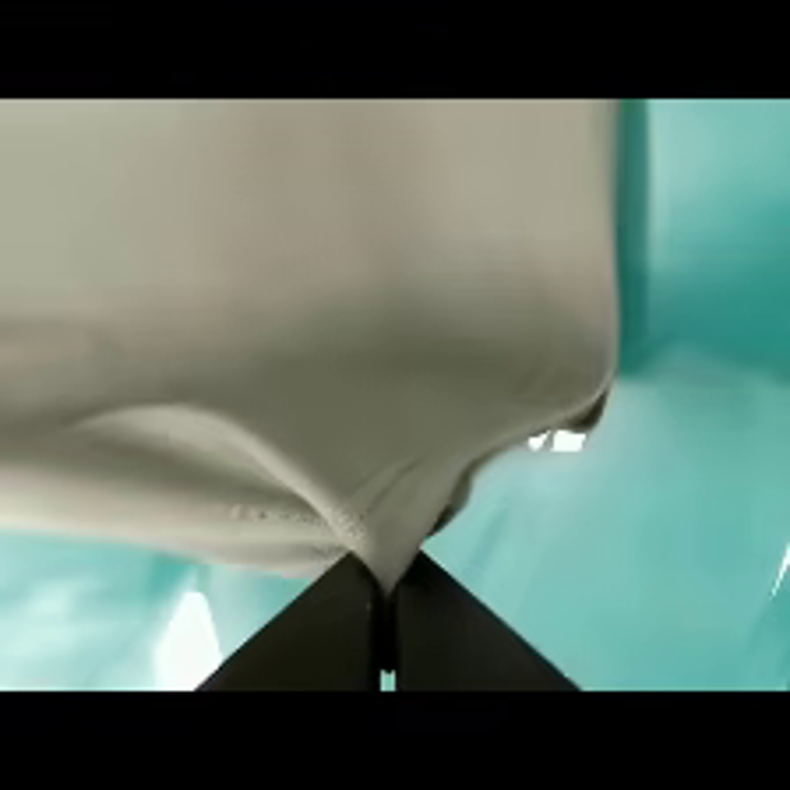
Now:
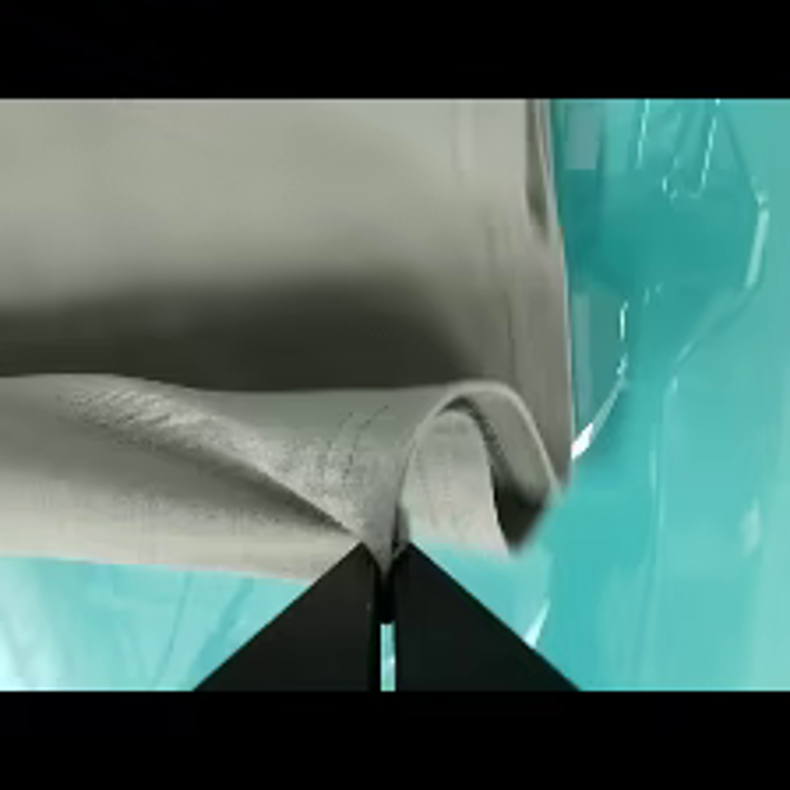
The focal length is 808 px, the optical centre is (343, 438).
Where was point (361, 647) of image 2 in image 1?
on the gripper
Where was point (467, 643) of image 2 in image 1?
on the gripper
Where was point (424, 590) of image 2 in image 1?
on the gripper
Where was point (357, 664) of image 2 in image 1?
on the gripper
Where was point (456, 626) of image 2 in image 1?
on the gripper
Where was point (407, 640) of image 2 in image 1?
on the gripper
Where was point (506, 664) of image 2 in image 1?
on the gripper
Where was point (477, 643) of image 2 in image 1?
on the gripper
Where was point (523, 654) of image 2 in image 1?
on the gripper
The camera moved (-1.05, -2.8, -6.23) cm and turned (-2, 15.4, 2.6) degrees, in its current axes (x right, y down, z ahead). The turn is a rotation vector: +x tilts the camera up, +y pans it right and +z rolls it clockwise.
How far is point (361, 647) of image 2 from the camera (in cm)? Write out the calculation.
Match in image 1: it moves with the camera, so can't triangulate
Depth ≈ 11.4 cm
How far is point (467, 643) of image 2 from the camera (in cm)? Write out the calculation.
Match in image 1: it moves with the camera, so can't triangulate
Depth ≈ 11.9 cm
